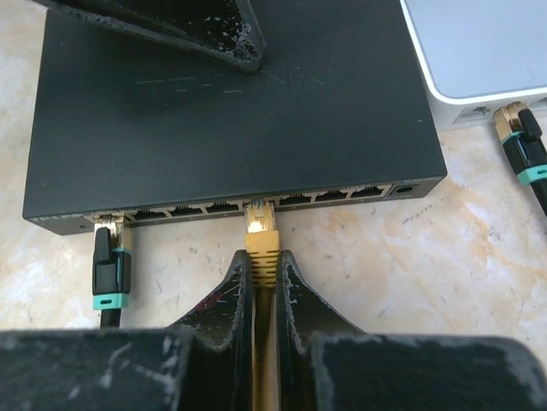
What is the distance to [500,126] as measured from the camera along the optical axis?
0.160 meters

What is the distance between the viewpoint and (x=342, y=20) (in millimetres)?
160

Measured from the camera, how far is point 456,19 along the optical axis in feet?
0.537

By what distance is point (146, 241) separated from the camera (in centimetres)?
15.7

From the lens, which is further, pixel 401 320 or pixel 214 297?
pixel 401 320

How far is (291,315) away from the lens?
0.084m

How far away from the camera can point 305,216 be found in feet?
0.520

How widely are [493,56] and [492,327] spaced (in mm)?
113

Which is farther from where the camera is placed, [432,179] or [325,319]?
[432,179]

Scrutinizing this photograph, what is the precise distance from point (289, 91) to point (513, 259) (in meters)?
0.115

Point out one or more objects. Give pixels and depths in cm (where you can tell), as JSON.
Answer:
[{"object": "flat matte-black box", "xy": [232, 111], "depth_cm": 14.7}, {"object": "yellow cable plug", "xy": [261, 235]}]

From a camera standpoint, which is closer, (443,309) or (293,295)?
(293,295)

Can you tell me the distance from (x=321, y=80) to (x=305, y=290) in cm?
9.0

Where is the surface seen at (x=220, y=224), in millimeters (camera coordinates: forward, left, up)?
(158, 23, -8)

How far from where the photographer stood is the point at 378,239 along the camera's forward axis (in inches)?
6.09

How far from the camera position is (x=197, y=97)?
0.488ft

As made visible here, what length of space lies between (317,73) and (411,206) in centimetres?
6.9

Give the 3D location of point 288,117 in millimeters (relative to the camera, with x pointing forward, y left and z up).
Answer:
(145, -6, 34)
